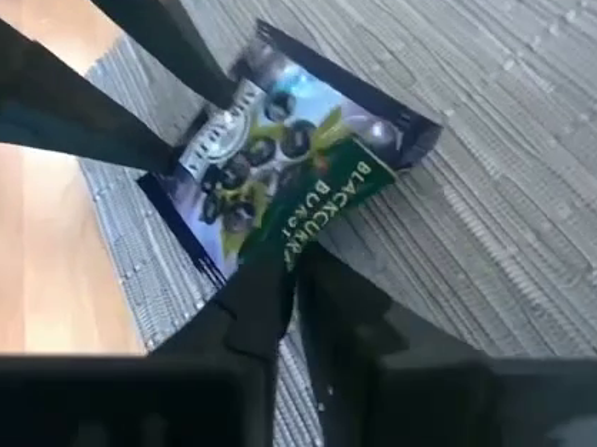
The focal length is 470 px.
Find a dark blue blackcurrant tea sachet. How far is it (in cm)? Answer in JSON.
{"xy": [314, 140], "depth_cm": 11.0}
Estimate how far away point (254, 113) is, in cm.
12.3
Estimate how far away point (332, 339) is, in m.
0.086
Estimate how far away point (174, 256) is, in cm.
13.0
